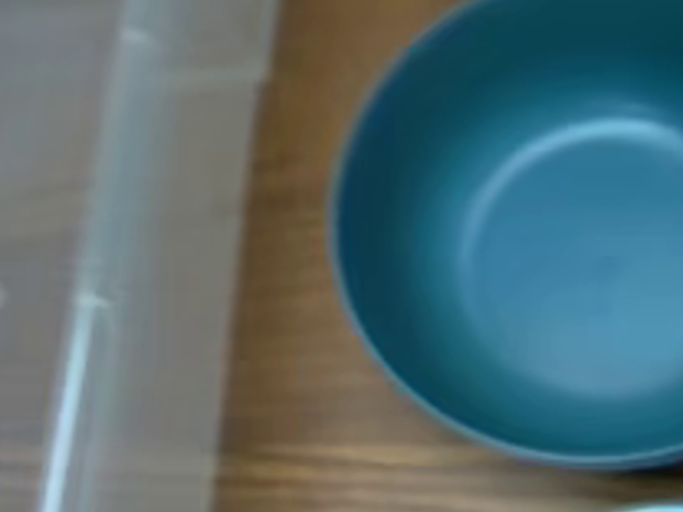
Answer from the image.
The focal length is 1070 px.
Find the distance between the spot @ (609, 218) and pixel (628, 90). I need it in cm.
~4.8 centimetres
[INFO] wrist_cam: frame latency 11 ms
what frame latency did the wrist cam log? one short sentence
The wrist cam logged a frame latency of 11 ms.
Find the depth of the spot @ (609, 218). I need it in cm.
~38.5 centimetres
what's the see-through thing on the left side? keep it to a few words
A clear plastic container
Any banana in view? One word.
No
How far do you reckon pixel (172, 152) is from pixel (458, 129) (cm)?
~10.4 centimetres
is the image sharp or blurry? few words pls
Blurry, soft focus
